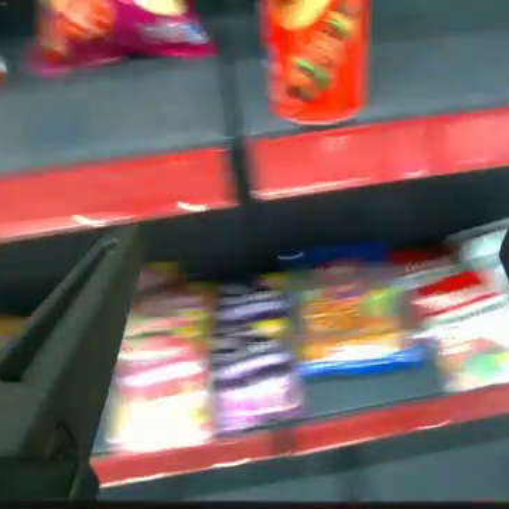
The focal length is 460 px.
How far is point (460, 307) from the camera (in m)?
0.664
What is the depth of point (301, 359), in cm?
62.9
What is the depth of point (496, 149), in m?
0.322
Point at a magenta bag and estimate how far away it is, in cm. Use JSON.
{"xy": [95, 33], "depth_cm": 40.4}
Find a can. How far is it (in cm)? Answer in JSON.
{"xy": [314, 28], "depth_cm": 26.8}
